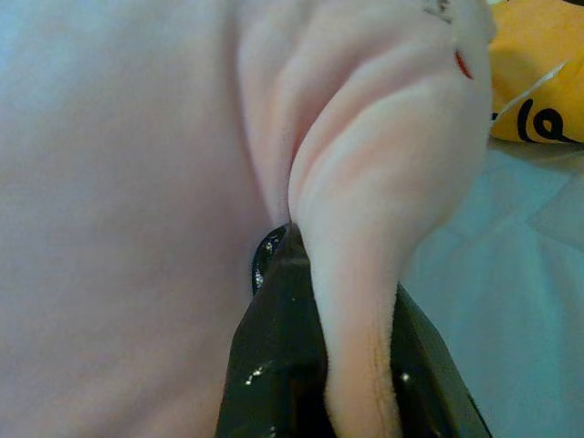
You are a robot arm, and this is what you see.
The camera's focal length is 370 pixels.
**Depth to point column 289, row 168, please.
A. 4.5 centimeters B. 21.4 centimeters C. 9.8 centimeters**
C

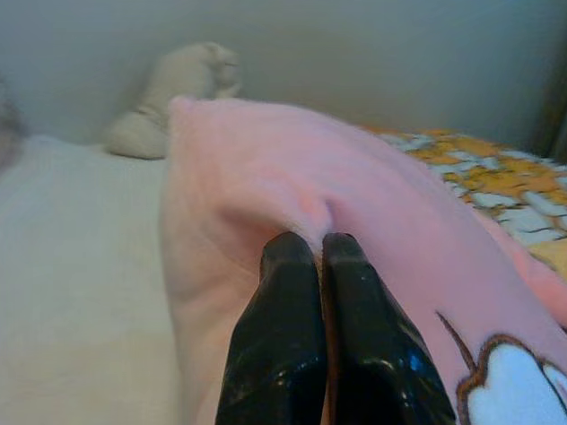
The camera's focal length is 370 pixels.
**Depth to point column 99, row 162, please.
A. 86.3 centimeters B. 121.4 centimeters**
A

